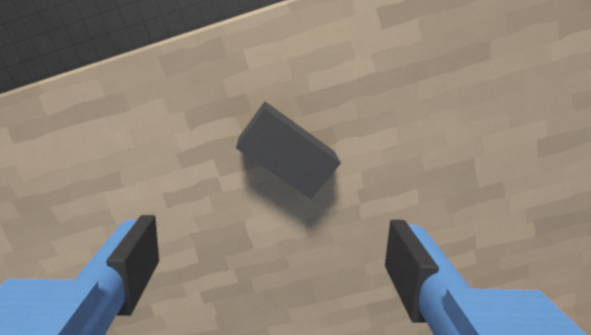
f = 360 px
Q: How far away does the spot at pixel [252, 142] sit from the point where this was shot?
A: 217 millimetres
Q: How far away does the block near [288, 150] sit from the point where this was shot?
A: 221 millimetres
Q: How far away does the spot at pixel [61, 262] sit from the point where this was shot?
A: 265 millimetres
Q: How far away does the spot at pixel [162, 190] sit from the point where this was shot?
A: 250 millimetres
Q: How far away does the spot at pixel [326, 175] sit from the point where this was shot?
A: 229 millimetres
